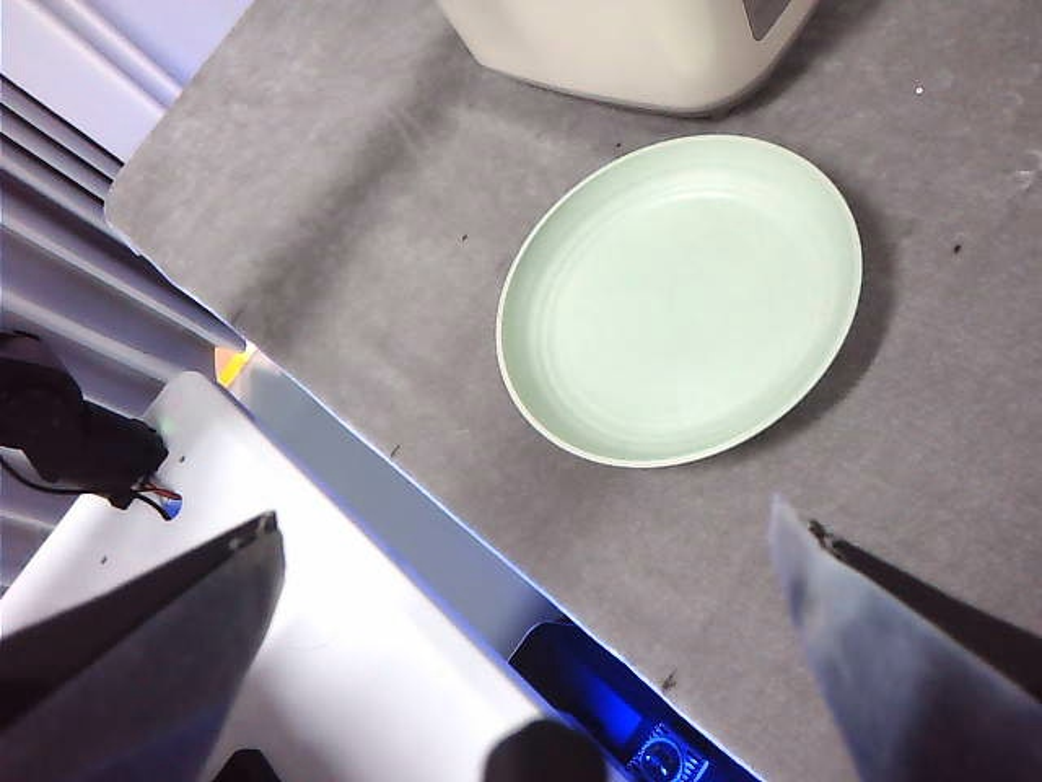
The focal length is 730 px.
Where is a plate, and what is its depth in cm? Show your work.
Pixel: (678, 300)
Endpoints: (545, 433), (813, 165)
Size in the image = sqrt((813 - 545)**2 + (433 - 165)**2) = 379 px
Real size ~ 19.5 cm
Depth = focal length * real size / size in the image = 730 * 19.5 / 379 = 37.6 cm
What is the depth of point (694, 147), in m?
0.420
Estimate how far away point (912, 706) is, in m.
0.094
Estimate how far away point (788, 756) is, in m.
0.304
